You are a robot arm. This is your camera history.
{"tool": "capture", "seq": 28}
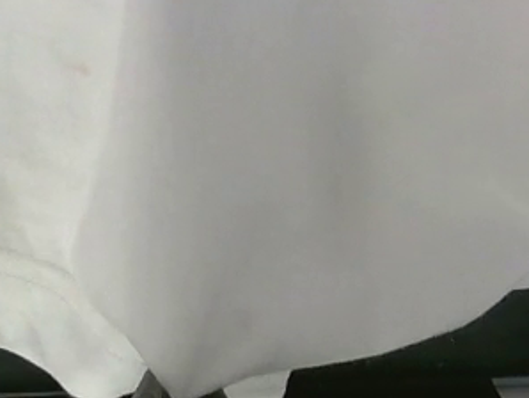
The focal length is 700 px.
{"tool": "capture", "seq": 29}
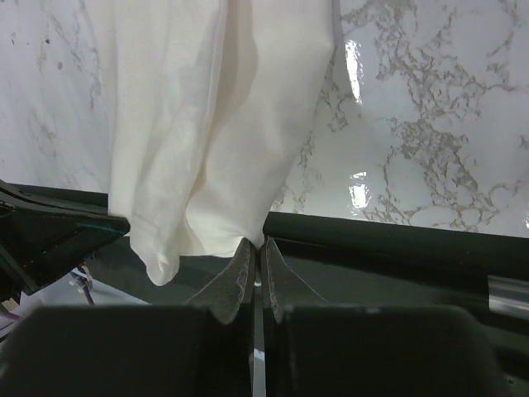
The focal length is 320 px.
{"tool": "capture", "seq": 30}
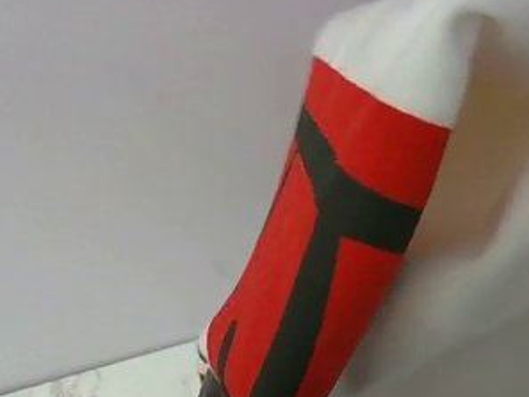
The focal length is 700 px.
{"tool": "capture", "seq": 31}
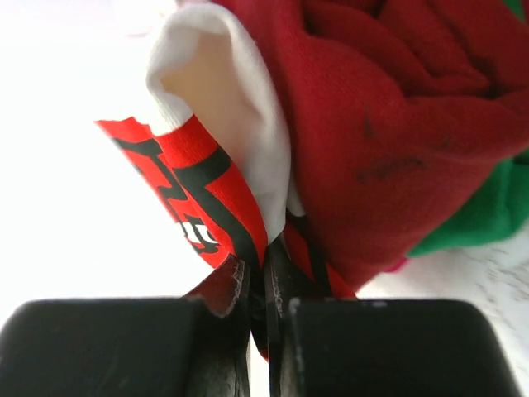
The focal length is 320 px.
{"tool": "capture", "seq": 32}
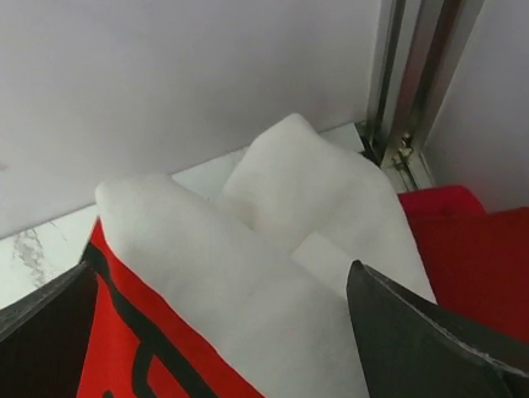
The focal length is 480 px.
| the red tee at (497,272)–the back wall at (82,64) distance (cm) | 17.9 |
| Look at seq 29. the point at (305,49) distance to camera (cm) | 16.4 |
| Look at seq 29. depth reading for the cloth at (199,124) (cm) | 18.4 |
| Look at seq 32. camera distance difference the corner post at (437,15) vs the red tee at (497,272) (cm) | 3.3 |
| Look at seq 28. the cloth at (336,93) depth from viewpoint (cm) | 15.3 |
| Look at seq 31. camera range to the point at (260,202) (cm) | 11.4 |
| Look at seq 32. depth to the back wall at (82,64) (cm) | 19.4 |
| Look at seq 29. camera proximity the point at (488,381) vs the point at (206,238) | point at (488,381) |
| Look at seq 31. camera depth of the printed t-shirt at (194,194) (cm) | 10.3 |
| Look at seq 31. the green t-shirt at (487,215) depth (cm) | 12.4 |
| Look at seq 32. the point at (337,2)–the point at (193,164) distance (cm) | 13.8 |
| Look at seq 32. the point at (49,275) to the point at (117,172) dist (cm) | 8.5 |
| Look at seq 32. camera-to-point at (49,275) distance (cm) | 29.8 |
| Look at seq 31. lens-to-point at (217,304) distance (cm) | 7.5 |
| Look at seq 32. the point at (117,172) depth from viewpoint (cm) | 28.4 |
